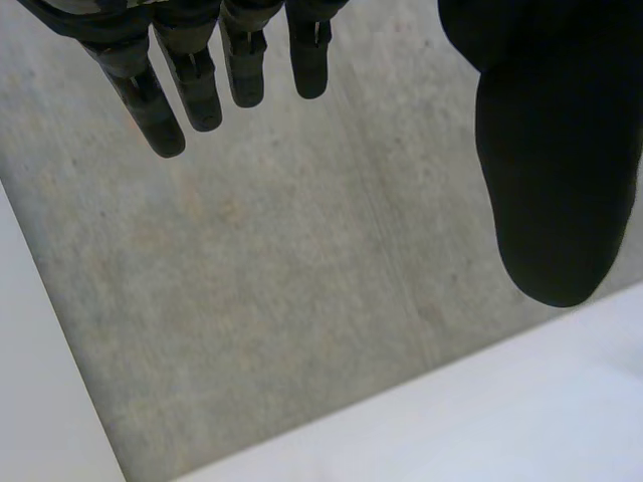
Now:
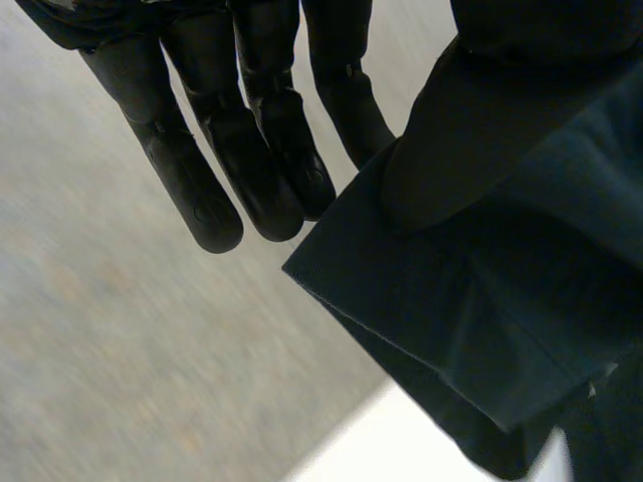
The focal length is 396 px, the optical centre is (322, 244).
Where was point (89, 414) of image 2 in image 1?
[180, 312]
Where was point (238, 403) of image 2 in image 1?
[294, 344]
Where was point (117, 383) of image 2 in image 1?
[207, 295]
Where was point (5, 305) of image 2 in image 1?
[143, 206]
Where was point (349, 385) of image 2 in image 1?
[389, 362]
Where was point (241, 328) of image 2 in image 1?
[315, 285]
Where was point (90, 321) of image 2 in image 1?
[201, 240]
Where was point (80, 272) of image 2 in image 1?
[204, 198]
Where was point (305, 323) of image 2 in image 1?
[370, 299]
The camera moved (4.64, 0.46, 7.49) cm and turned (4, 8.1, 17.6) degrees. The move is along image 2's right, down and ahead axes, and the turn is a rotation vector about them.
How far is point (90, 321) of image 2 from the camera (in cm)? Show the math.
Match in image 1: (201, 240)
Lens distortion: small
Corrected for the turn = (201, 240) rotated by (-4, -8.1, -17.6) degrees = (146, 316)
Disparity in x = 146 − 90 = 56 px
Pixels from centre = 146 − 322 = -176 px
Depth = (focal length × move right − pixels from centre × move ahead) / disparity = (396 × 4.64 − (-176) × 7.49) / 56 = (1837.44 − (-1318.24)) / 56 = 3155.68 / 56 = 56.4 cm
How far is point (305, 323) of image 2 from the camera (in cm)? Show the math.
Match in image 1: (370, 299)
Lens distortion: small
Corrected for the turn = (370, 299) rotated by (-4, -8.1, -17.6) degrees = (333, 318)
Disparity in x = 333 − 305 = 28 px
Pixels from centre = 333 − 322 = 11 px
Depth = (focal length × move right − pixels from centre × move ahead) / disparity = (396 × 4.64 − 11 × 7.49) / 28 = (1837.44 − 82.39) / 28 = 1755.05 / 28 = 62.7 cm
